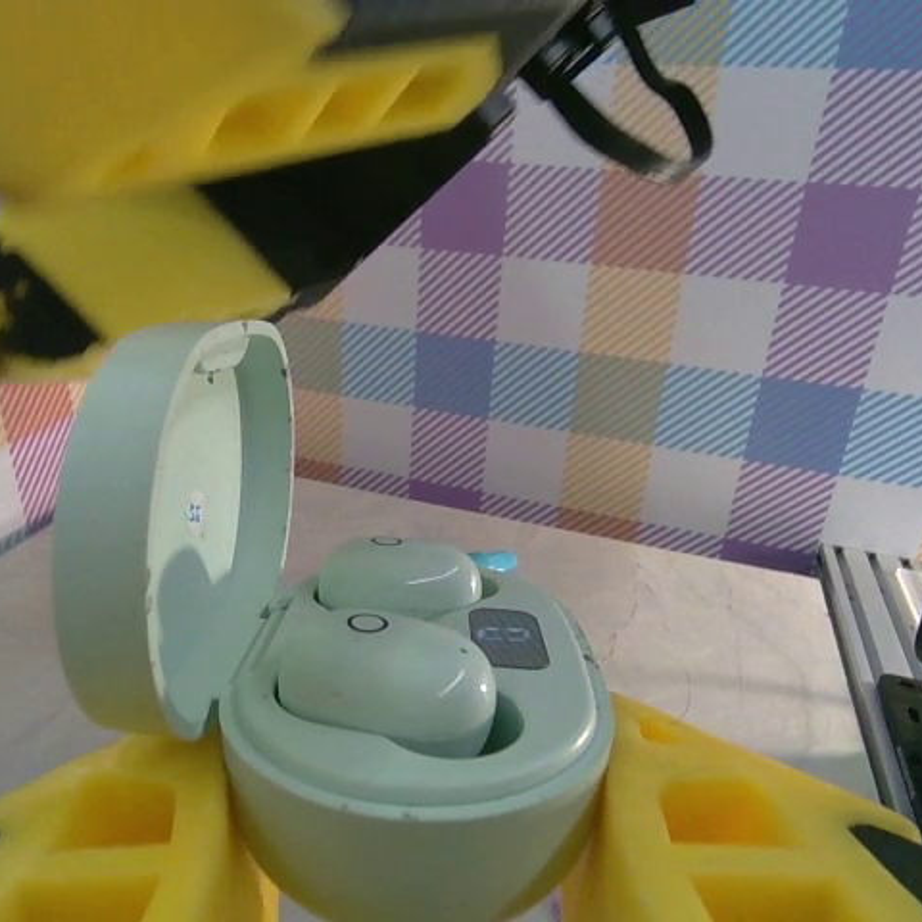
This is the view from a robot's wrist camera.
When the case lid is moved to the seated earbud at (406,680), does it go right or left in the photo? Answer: right
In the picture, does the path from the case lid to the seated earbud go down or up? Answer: down
